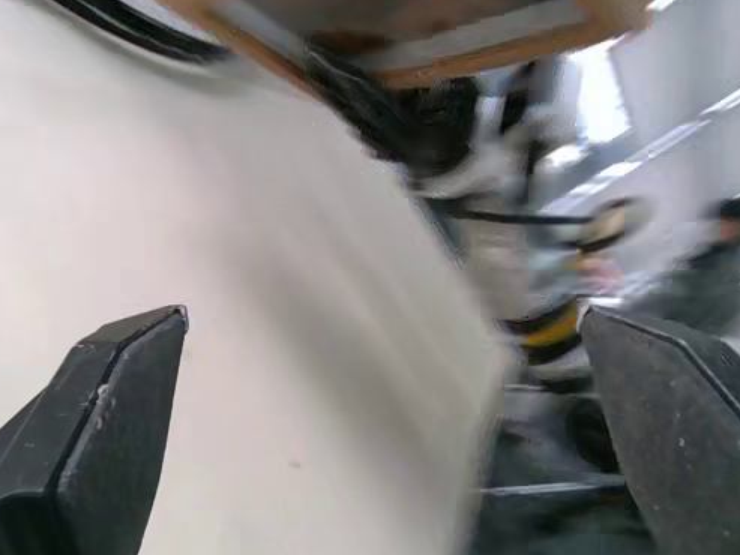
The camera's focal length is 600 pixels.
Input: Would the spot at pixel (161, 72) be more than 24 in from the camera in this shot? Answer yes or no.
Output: No
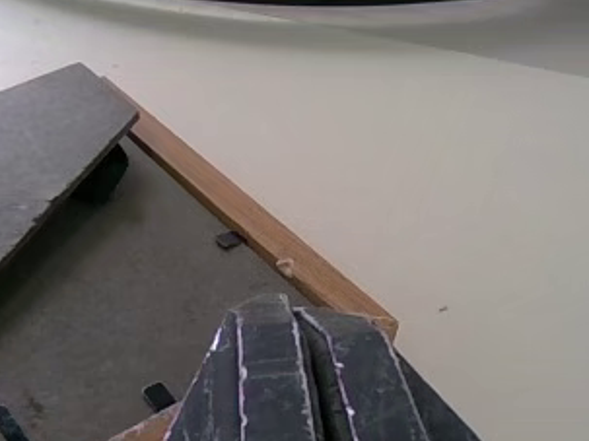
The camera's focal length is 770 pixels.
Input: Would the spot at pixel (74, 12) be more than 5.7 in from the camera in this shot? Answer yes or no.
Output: Yes
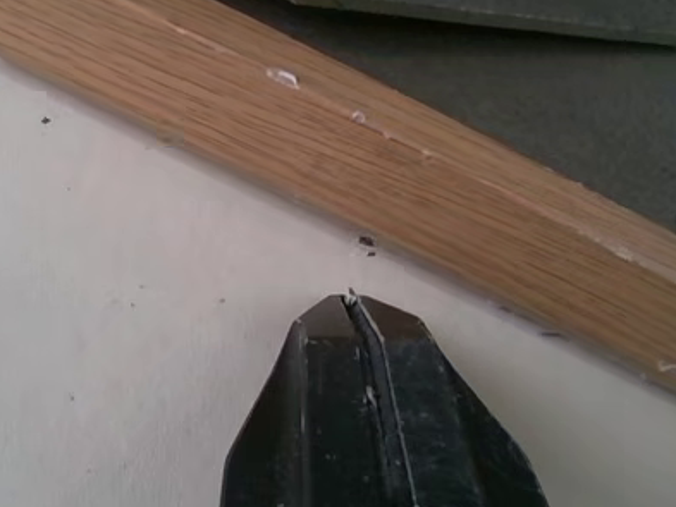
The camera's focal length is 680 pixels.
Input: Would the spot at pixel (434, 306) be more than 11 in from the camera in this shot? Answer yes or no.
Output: No
